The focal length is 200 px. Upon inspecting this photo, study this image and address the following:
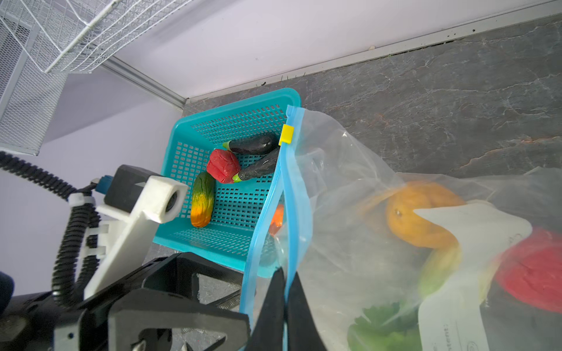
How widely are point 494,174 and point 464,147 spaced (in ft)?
0.146

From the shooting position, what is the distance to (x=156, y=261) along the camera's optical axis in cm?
18.6

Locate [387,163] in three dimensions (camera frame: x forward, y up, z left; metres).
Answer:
(0.306, 0.008, -0.159)

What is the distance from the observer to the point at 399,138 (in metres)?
0.310

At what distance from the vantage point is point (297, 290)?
0.077m

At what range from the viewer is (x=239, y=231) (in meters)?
0.425

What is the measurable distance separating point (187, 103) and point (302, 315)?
750 millimetres

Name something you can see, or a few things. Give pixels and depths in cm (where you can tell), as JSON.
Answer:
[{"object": "red pepper", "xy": [223, 166], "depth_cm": 43.2}, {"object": "blue zipper", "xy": [292, 188]}, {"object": "cucumber", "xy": [202, 203], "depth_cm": 45.5}]

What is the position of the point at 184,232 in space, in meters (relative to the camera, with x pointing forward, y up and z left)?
(0.431, -0.131, 0.219)

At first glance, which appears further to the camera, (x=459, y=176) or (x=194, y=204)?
(x=194, y=204)

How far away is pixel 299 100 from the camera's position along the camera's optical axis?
29.4 centimetres

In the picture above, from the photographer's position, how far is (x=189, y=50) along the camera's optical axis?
484 mm

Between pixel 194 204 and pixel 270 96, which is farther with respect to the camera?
pixel 194 204

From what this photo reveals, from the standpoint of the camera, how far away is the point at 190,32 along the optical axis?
429mm

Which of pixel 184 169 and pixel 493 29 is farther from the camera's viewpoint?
pixel 184 169

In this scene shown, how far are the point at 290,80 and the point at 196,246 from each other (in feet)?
1.230

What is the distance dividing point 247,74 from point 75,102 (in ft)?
1.465

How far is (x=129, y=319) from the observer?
11.2 cm
